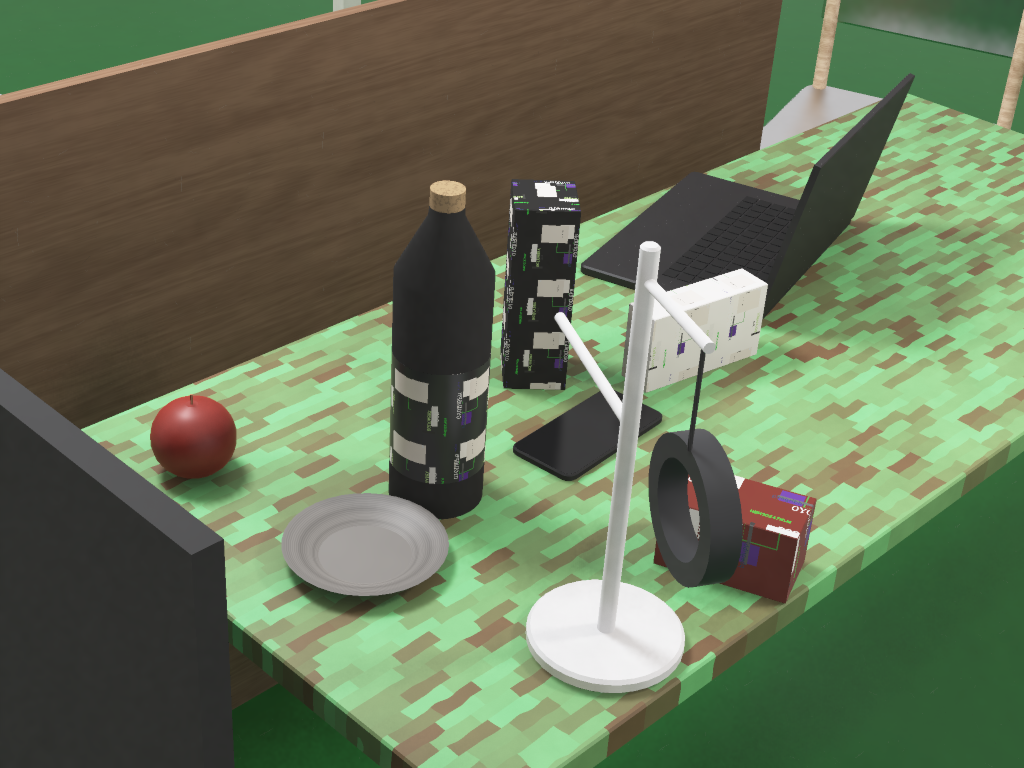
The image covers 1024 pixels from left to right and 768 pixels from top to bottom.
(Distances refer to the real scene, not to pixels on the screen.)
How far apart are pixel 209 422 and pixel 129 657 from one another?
0.571m

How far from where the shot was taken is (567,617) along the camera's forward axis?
52.12 inches

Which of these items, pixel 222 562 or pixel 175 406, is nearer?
pixel 222 562

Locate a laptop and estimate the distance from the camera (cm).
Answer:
(752,218), 200.2 cm

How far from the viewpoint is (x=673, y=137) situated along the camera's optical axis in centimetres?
250.1

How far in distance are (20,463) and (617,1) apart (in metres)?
1.540

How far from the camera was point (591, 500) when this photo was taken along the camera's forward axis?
149.1cm

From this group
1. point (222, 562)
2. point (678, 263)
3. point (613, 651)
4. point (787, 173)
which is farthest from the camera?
point (787, 173)

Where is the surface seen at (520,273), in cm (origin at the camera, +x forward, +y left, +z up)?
(157.8, -0.8, 11.0)

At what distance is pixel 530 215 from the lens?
60.81 inches

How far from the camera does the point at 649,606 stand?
1.342 m

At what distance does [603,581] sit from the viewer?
1286 mm

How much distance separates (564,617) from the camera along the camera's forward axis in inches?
52.11

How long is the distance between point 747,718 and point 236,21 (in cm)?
310.3

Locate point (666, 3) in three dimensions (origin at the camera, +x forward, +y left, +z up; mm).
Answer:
(2346, -228, 562)

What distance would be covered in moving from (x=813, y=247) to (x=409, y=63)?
0.562 meters

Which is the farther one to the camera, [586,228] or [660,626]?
[586,228]

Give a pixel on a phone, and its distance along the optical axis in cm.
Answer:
(579, 438), 156.4 cm

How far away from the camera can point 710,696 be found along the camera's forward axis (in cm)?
237.8
